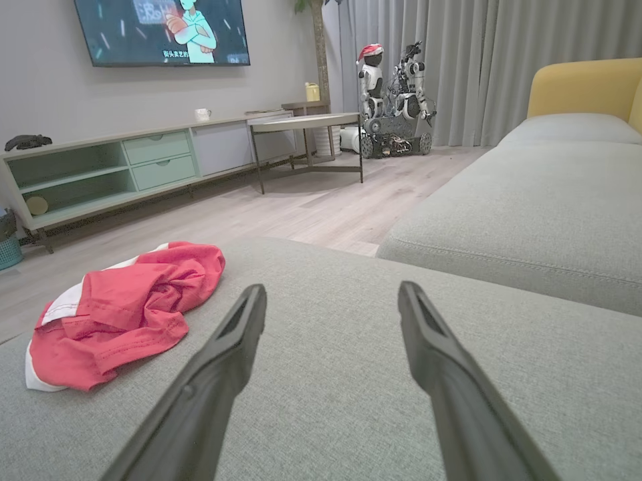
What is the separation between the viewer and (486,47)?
10.191 ft

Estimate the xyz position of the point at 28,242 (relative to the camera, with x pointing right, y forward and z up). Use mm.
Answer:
(-1632, 1830, -8)

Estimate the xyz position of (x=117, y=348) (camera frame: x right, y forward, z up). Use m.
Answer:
(-0.180, 0.286, -0.096)

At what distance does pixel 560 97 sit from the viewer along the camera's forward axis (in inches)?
88.96

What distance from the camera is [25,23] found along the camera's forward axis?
5.512ft

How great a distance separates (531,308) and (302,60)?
362.7 cm

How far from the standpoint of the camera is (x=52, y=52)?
1.797m

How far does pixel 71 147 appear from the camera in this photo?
1.723 metres

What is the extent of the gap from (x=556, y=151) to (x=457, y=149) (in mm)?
2472

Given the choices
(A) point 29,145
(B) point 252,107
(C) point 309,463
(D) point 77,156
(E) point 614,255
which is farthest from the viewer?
(B) point 252,107

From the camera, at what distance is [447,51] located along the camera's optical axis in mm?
3289

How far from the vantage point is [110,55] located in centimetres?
196.1

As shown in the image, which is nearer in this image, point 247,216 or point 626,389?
point 626,389

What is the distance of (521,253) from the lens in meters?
0.490

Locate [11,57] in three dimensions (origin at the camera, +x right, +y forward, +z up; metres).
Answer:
(-1.541, 1.658, 0.916)

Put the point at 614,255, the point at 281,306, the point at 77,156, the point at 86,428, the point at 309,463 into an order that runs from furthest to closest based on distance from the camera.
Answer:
the point at 77,156
the point at 614,255
the point at 281,306
the point at 86,428
the point at 309,463

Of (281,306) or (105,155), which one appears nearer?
(281,306)

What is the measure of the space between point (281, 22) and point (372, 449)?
3622 mm

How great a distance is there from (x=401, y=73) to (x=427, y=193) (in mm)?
1800

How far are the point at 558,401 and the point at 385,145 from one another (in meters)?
3.260

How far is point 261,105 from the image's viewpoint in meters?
3.062

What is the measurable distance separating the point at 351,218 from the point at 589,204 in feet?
3.967
